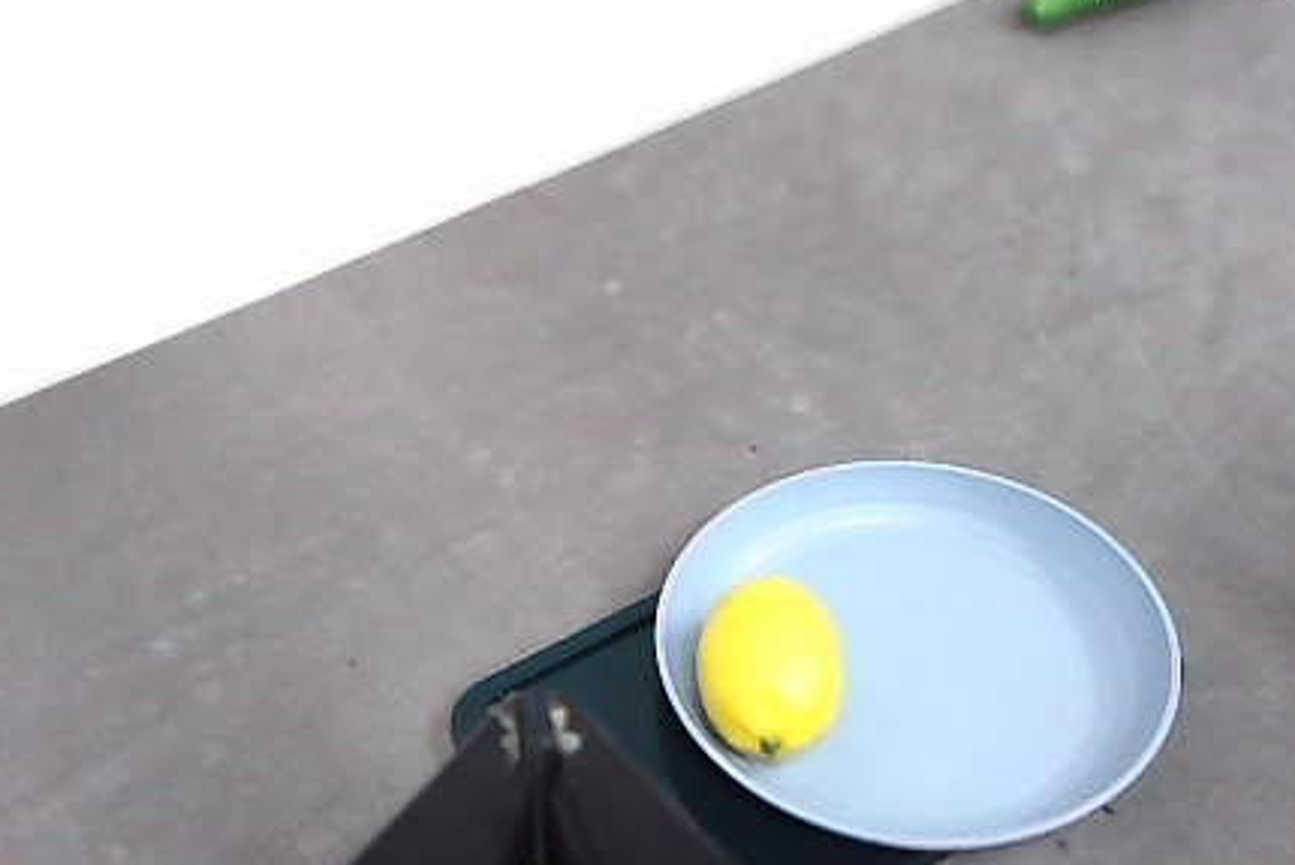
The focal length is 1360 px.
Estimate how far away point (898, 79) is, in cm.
94.8
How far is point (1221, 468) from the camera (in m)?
0.650
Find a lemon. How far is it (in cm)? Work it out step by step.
Pixel: (772, 646)
Edge pixels: (769, 577), (769, 758)
Size in pixels = 758 - 577 = 181 px
Real size ≈ 7.2 cm
Depth = focal length · real size / size in pixels = 1360 · 7.2 / 181 = 54.1 cm
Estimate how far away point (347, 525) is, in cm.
67.4
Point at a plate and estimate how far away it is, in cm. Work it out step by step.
Pixel: (1013, 661)
Edge pixels: (658, 655), (1179, 655)
Size in pixels = 1179 - 658 = 521 px
Real size ≈ 20.2 cm
Depth = focal length · real size / size in pixels = 1360 · 20.2 / 521 = 52.7 cm
